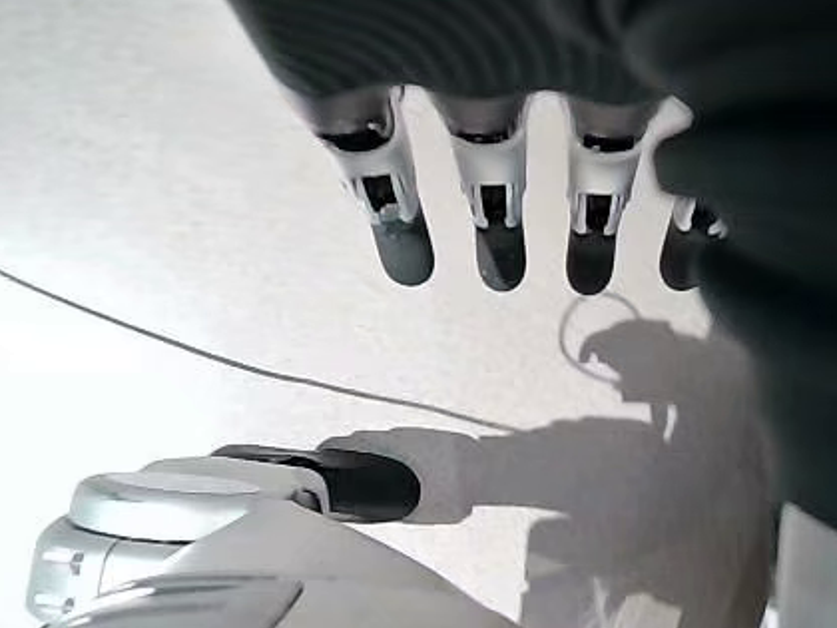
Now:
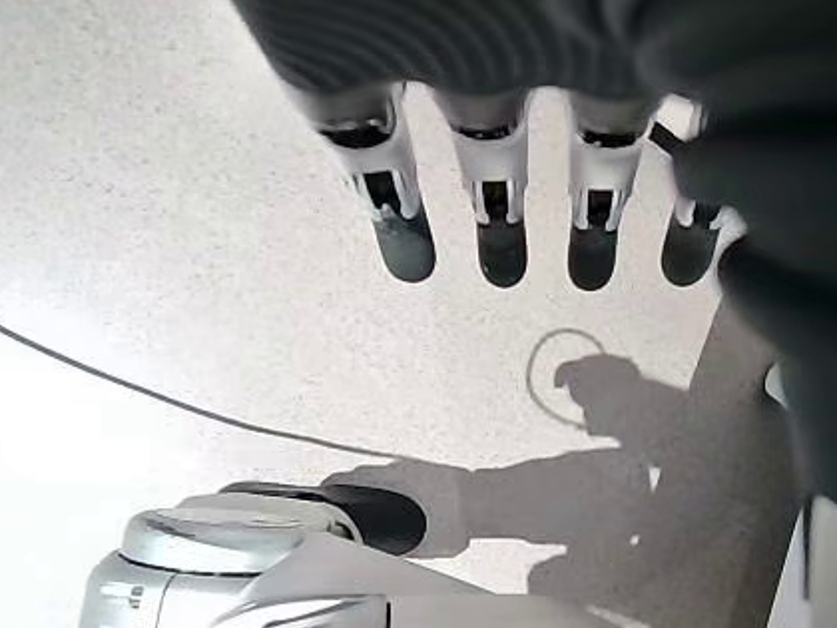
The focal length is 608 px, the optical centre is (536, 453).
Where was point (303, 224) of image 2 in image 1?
[291, 179]
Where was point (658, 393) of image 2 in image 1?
[666, 357]
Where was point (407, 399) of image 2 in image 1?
[402, 364]
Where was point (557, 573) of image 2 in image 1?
[557, 540]
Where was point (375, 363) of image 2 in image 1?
[368, 326]
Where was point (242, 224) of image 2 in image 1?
[226, 180]
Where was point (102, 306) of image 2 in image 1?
[86, 267]
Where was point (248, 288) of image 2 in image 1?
[234, 247]
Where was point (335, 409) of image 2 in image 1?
[328, 374]
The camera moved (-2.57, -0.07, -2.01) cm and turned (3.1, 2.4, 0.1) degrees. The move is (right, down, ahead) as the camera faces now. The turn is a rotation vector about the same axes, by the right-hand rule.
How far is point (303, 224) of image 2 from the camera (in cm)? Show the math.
In image 1: (291, 179)
Lens distortion: small
Without the rotation = (291, 179) rotated by (-3.1, -2.4, -0.1) degrees = (266, 214)
Shift in x = 266 − 303 = -37 px
Pixels from centre = 266 − 536 = -270 px
Depth = (focal length × move right − pixels from centre × move ahead) / shift = (608 × (-2.57) − (-270) × (-2.01)) / (-37) = (-1562.56 − 542.7) / (-37) = -2105.26 / (-37) = 56.9 cm
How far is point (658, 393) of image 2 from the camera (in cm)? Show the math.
In image 1: (666, 357)
Lens distortion: small
Without the rotation = (666, 357) rotated by (-3.1, -2.4, -0.1) degrees = (639, 391)
Shift in x = 639 − 658 = -19 px
Pixels from centre = 639 − 536 = 103 px
Depth = (focal length × move right − pixels from centre × move ahead) / shift = (608 × (-2.57) − 103 × (-2.01)) / (-19) = (-1562.56 − (-207.03)) / (-19) = -1355.53 / (-19) = 71.3 cm
